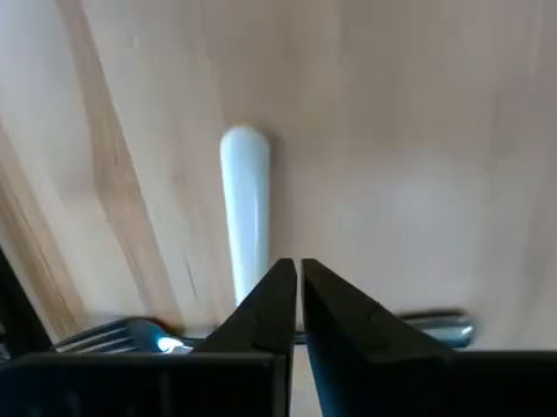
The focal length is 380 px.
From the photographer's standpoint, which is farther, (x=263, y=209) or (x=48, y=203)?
(x=48, y=203)

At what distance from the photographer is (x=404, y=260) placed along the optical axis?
14.5 cm

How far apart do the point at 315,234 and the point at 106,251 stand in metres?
0.099

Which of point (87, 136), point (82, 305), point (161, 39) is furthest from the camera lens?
point (82, 305)

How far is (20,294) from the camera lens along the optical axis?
19.9 centimetres

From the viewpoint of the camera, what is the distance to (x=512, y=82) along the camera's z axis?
11.2 cm

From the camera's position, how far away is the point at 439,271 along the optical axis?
0.473 feet

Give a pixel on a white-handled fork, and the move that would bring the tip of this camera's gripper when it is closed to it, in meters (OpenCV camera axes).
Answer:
(244,198), offset (-0.019, -0.024, 0.032)

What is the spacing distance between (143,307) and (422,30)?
6.56 inches

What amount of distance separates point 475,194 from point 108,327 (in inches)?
7.20

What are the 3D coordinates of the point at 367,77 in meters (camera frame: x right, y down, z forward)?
(0.028, -0.041, 0.119)

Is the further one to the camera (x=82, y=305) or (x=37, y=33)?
(x=82, y=305)

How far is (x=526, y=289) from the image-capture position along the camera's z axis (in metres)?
0.140

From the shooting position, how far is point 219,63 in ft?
0.413

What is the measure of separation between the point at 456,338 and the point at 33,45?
20.0 centimetres

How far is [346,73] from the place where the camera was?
0.120 m

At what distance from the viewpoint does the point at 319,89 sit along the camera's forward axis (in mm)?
123

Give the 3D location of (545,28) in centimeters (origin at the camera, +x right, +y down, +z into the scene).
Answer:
(7.3, -4.9, 10.5)
